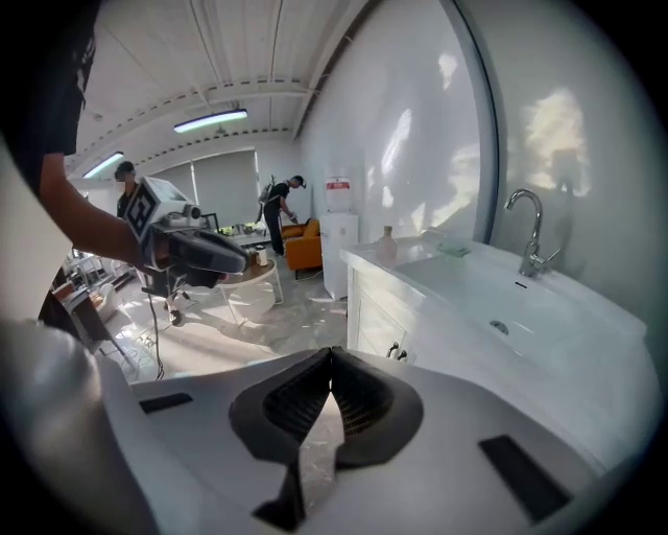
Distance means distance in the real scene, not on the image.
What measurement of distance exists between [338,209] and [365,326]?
1107mm

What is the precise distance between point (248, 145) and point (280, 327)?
4.45 meters

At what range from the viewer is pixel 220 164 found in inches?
123.47

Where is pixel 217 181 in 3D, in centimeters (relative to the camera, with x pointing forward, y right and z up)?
(325.3, -300.9, 226.1)

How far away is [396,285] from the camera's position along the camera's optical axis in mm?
342

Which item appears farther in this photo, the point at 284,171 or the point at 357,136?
the point at 284,171

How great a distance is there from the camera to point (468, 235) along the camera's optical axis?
0.55m

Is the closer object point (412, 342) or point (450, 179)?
point (412, 342)

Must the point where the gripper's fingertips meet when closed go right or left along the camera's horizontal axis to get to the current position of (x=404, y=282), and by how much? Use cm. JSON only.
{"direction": "right", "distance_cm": 15.8}

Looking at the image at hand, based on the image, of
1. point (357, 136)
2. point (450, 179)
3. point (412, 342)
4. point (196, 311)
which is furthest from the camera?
point (196, 311)

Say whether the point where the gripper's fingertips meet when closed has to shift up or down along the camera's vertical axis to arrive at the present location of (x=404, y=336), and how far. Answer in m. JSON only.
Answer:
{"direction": "down", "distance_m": 0.129}

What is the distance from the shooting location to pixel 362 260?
0.45 m

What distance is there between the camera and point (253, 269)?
1.35m

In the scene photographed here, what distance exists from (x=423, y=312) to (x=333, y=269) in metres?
1.24

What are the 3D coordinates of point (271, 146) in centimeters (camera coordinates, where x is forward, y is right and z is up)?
(334.6, -159.4, 314.8)

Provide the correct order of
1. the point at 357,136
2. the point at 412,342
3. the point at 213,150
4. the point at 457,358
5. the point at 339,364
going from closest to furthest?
the point at 339,364 < the point at 457,358 < the point at 412,342 < the point at 357,136 < the point at 213,150

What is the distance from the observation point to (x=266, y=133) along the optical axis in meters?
3.16

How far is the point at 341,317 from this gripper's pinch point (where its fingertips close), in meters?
1.36

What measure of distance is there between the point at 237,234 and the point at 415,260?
4.40 meters

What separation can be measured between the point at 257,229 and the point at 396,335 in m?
4.26

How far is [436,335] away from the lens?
27.3cm

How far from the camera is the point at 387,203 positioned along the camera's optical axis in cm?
101.9

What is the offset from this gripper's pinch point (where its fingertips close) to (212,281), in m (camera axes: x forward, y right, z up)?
(0.101, -0.179, 0.033)

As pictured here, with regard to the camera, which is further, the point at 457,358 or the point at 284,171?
the point at 284,171

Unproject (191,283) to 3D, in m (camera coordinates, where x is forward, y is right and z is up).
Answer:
(0.190, -0.213, -0.023)

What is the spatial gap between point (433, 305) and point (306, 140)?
12.423 feet

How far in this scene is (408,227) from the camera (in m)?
0.88
